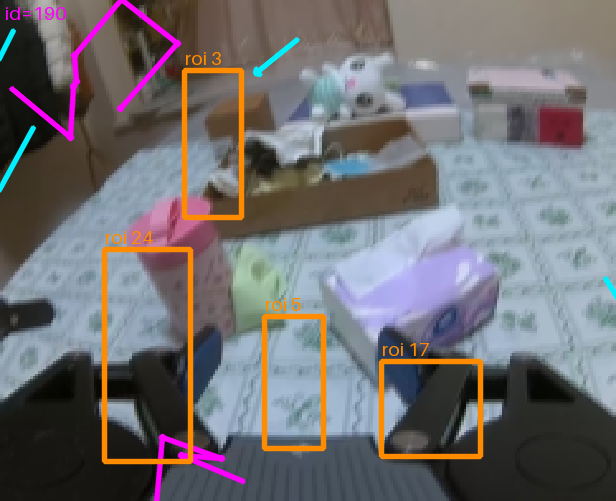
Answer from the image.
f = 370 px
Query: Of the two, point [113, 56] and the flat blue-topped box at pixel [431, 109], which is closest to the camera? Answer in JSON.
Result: {"estimate": "flat blue-topped box at pixel [431, 109]"}
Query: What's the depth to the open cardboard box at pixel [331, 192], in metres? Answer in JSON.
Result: {"estimate_m": 0.487}
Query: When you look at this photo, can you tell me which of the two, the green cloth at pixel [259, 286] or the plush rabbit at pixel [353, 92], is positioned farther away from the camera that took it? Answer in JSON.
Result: {"estimate": "plush rabbit"}
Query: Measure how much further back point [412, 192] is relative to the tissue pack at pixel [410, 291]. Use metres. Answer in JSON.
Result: {"estimate_m": 0.195}
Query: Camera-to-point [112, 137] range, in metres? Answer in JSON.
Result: {"estimate_m": 1.771}
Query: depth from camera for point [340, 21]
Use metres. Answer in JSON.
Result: {"estimate_m": 1.917}
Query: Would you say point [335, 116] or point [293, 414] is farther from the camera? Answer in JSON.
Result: {"estimate": "point [335, 116]"}
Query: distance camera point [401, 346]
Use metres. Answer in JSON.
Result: {"estimate_m": 0.116}
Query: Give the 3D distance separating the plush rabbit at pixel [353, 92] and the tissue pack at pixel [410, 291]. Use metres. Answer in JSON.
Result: {"estimate_m": 0.482}
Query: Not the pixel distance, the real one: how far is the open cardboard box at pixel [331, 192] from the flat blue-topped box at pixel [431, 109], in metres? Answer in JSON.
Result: {"estimate_m": 0.328}
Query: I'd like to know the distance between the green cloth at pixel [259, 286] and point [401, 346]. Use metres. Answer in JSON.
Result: {"estimate_m": 0.278}
